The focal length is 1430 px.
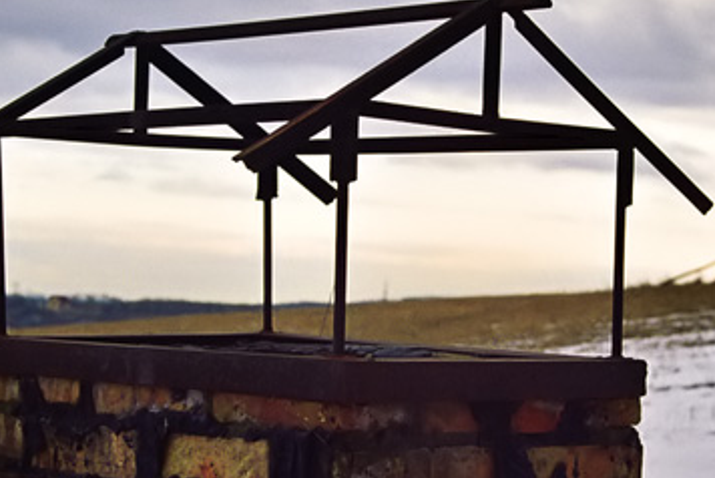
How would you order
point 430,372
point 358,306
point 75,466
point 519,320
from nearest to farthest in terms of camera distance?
point 430,372, point 75,466, point 519,320, point 358,306

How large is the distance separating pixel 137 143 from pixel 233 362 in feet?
4.65

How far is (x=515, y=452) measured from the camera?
161 inches

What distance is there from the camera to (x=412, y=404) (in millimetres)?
3871

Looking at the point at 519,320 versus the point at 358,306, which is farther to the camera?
the point at 358,306

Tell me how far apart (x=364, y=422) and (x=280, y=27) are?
62.3 inches

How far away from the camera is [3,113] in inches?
203

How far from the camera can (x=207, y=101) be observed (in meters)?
5.47

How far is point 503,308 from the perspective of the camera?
20.3m

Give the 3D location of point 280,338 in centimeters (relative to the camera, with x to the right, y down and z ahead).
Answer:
(-32, 41, 589)

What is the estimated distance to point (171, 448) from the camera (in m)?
4.35

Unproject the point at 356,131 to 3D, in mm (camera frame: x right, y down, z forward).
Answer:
(-2, -293, 3935)

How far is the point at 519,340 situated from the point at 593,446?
1073 centimetres

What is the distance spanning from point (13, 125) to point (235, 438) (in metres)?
1.68

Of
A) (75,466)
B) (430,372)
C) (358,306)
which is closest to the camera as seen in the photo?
(430,372)

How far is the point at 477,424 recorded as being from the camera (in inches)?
158

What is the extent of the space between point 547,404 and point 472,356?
0.83 meters

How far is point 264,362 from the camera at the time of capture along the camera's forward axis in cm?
399

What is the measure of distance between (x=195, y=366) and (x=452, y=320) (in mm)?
14235

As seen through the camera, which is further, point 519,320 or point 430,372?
point 519,320

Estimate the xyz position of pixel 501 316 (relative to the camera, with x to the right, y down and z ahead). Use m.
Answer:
(1.88, 1.01, 18.65)

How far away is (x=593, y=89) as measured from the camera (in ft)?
14.7
